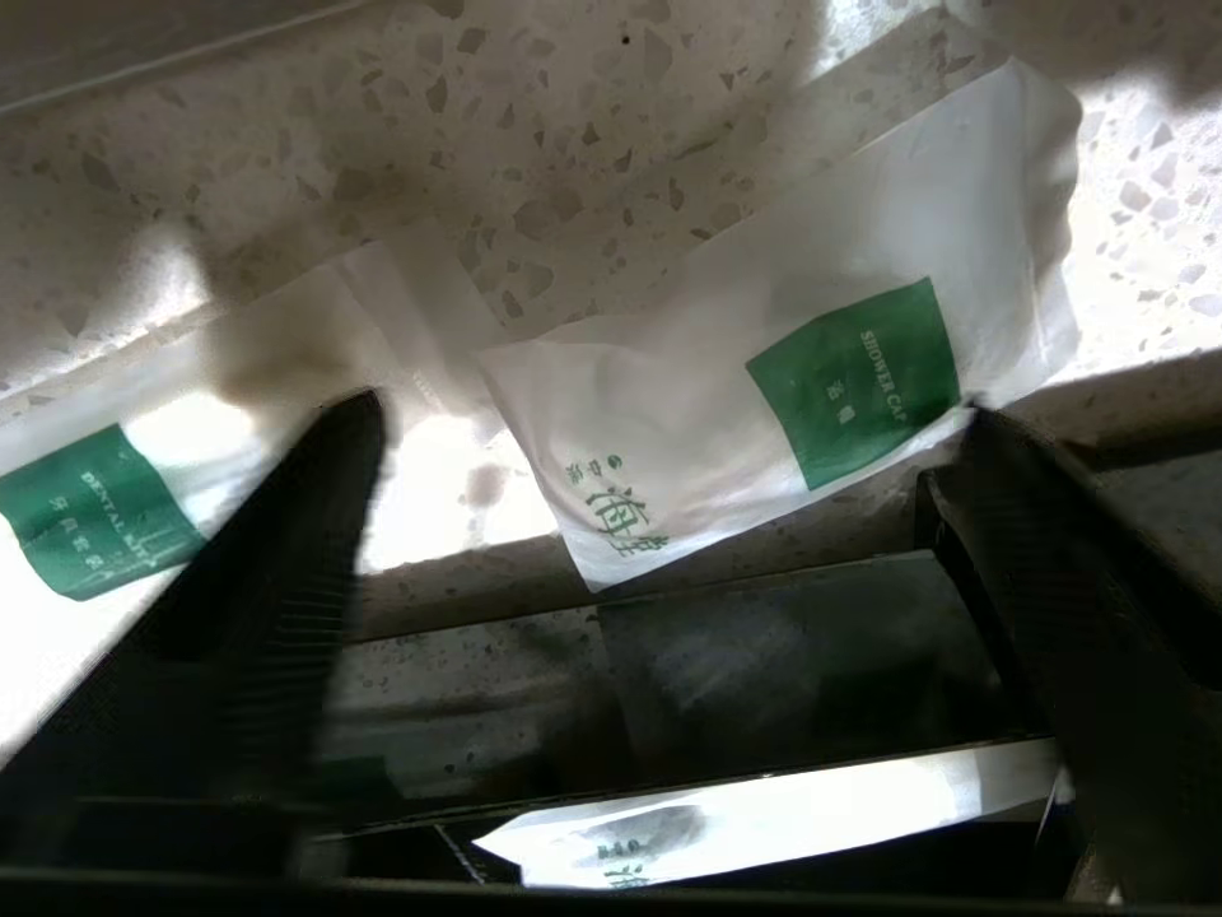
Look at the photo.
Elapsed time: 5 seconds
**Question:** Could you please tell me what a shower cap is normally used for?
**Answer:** It is normally worn to keep hair dry while showering.

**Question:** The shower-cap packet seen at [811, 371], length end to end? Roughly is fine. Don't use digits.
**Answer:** Eighty-nine millimetres.

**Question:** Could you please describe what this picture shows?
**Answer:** Between two dark gripper fingers, white packets with green labels lie on a pale speckled surface, with another white packet with green writing lower down in a dark area.

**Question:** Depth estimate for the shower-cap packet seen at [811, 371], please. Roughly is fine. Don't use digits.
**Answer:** One hundred eighteen millimetres.

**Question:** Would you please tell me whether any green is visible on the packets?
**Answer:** Yes, there is.

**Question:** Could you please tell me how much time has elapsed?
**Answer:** The elapsed time is 5 seconds.

